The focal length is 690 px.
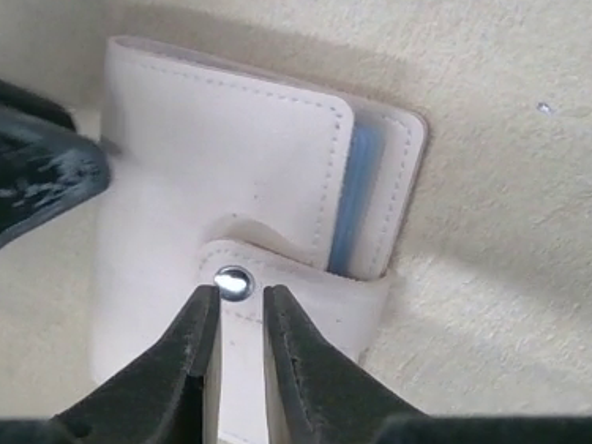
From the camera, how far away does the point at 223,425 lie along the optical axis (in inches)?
8.24

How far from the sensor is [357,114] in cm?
16.9

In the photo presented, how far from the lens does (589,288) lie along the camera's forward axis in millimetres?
169

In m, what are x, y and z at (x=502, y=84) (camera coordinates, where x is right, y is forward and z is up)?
(0.046, 0.158, 0.031)

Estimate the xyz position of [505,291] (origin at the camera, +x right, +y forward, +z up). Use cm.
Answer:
(5.2, 17.6, -1.7)

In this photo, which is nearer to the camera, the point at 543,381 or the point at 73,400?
the point at 543,381

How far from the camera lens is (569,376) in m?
0.178

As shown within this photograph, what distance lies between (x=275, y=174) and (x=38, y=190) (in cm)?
5.8

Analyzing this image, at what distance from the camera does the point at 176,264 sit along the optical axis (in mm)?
194

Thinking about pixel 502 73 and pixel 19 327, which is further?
pixel 19 327

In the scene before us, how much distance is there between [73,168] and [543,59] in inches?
4.31

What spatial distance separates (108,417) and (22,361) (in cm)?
18.8

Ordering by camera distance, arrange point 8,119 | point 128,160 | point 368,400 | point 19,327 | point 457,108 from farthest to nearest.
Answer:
point 19,327, point 128,160, point 457,108, point 8,119, point 368,400

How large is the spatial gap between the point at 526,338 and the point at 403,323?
0.031 metres

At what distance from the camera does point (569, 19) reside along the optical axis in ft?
0.490

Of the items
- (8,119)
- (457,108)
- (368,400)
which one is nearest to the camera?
(368,400)

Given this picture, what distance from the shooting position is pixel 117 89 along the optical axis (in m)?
0.182

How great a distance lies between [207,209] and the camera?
0.184 metres

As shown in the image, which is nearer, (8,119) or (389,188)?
(8,119)

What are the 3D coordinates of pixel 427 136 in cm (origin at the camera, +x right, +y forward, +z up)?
(3.1, 16.8, 2.0)

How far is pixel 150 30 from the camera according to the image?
18.1cm

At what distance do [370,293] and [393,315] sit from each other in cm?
1.3

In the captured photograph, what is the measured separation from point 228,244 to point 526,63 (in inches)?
3.33
